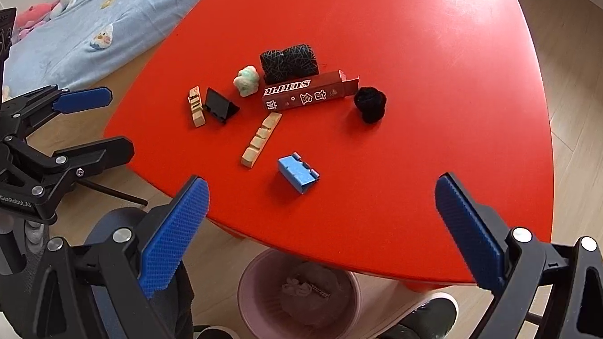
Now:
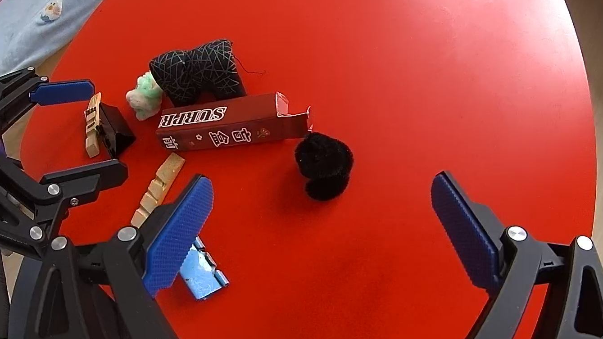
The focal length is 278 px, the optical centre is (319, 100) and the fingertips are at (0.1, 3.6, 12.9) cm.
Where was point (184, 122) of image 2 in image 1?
[283, 90]
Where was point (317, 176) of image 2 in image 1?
[368, 106]
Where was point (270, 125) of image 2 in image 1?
[337, 87]
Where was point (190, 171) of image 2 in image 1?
[285, 121]
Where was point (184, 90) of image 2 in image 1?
[281, 72]
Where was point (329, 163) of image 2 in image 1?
[374, 99]
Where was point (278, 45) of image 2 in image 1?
[332, 49]
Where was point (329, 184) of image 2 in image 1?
[375, 109]
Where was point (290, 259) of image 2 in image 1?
[356, 157]
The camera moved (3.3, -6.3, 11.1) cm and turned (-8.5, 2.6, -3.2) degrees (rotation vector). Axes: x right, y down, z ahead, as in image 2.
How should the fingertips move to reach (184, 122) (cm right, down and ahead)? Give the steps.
Match in image 1: (283, 90)
Lens distortion: too large to triangulate
Estimated depth ≈ 14.6 cm
Right of the camera ≈ -7.8 cm
Down from the camera ≈ 1.3 cm
From the fingertips = (right, down, depth) - fingertips = (-7.8, 1.3, 14.6) - (0.1, 3.6, 12.9) = (-7.9, -2.3, 1.7) cm
Would the fingertips close on that exact spot? no
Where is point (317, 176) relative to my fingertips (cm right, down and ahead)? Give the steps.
Match in image 1: (368, 106)
Lens distortion: small
With the camera's turn undone = (368, 106) rotated by (8.5, -2.6, 3.2) degrees = (356, 67)
Disparity in y = 67 - 176 = -109 px
Pixels from centre = 67 - 100 = -33 px
Depth = (focal length × move down - pixels from centre × move ahead) / disparity = (278 × (-6.3) - (-33) × 11.1) / (-109) = (-1751.4 - (-366.3)) / (-109) = -1385.1 / (-109) = 12.7 cm
Right of the camera = (x - centre x) × depth / focal length = (317 - 319) × 12.7 / 278 = -0.1 cm
Down from the camera = (y - centre y) × depth / focal length = (176 - 100) × 12.7 / 278 = 3.5 cm
From the fingertips = (right, down, depth) - fingertips = (-0.1, 3.5, 12.7) - (0.1, 3.6, 12.9) = (-0.2, -0.1, -0.2) cm
Would the fingertips close on that exact spot? yes
